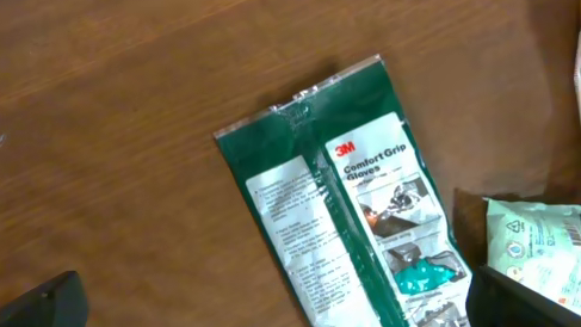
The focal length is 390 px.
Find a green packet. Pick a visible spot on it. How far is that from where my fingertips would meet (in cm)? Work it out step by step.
Where the fingertips would meet: at (275, 291), depth ≈ 9.5 cm
Green packet: at (323, 158), depth ≈ 30.2 cm
Ahead = object depth − fingertip depth = 30.2 − 9.5 = 20.7 cm
Right of the fingertips ≈ 3.6 cm
Down from the fingertips ≈ -3.1 cm
Straight-line distance = √(ahead² + right² + down²) = √(20.7² + 3.6² + (-3.1)²) = 21.2 cm
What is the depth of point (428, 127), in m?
0.33
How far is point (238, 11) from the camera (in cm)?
31.8
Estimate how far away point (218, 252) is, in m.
0.31
